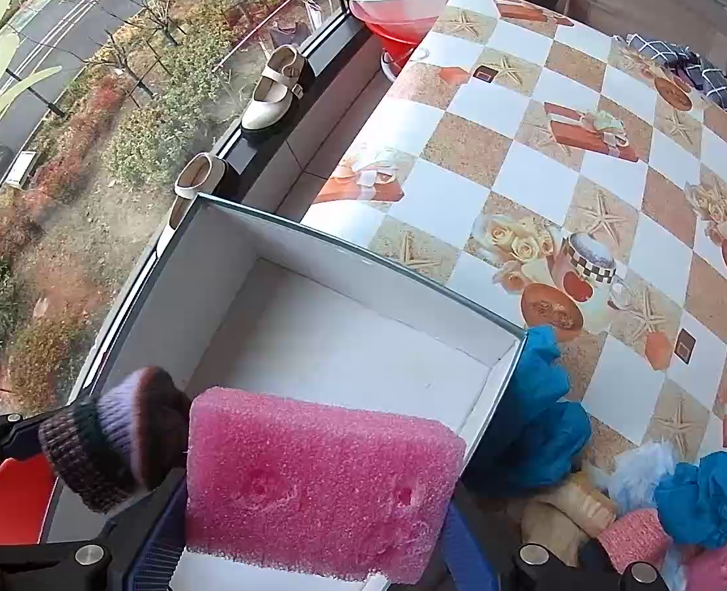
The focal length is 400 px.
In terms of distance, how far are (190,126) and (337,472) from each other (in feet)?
6.248

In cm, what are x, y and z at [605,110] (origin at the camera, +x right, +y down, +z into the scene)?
(25.3, -20.2, 33.3)

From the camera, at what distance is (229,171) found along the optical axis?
0.755 meters

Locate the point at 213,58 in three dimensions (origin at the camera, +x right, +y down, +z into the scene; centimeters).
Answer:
(-78.4, -140.5, 192.1)

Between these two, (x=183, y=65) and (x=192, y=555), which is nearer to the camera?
(x=192, y=555)

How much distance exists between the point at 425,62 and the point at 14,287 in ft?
7.144

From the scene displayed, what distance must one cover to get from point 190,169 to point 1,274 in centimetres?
184.7

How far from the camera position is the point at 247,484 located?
8.7 centimetres

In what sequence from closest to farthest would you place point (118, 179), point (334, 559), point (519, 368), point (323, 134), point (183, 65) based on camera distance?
point (334, 559)
point (519, 368)
point (323, 134)
point (118, 179)
point (183, 65)

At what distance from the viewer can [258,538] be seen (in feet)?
0.282

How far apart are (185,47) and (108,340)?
84.67 inches

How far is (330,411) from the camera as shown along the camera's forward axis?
0.335 ft

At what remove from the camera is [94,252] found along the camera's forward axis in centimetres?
146.3

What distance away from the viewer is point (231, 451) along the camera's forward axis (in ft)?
0.289

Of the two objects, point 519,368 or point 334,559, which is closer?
point 334,559

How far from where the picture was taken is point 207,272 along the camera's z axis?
263 millimetres

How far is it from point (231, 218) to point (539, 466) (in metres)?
0.246

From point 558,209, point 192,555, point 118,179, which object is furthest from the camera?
point 118,179

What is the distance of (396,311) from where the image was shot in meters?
0.270

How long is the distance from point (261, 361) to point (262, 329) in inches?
0.98

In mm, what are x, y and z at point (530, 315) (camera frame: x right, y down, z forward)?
(125, 11, 285)

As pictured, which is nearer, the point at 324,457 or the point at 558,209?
the point at 324,457

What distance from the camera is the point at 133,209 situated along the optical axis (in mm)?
1497
